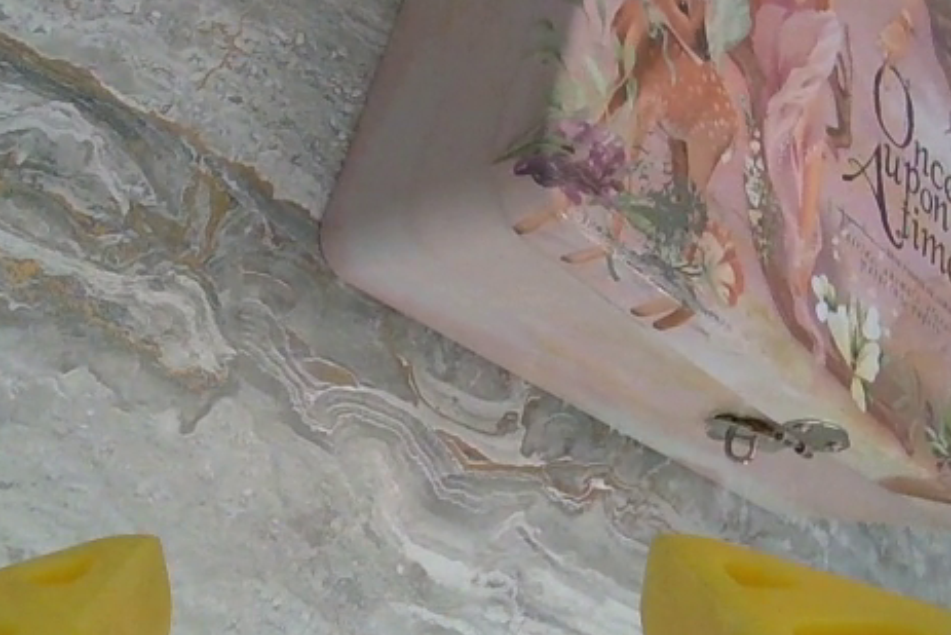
What forward distance along the tool axis separates the fingertips from the pink box at (693, 157)? Write numbers in words.
ten centimetres

Going by the picture from the wrist, should the gripper shift up or shift down to point at the pink box at (693, 157)?
up

Left or right of the gripper: the pink box at (693, 157)?
right

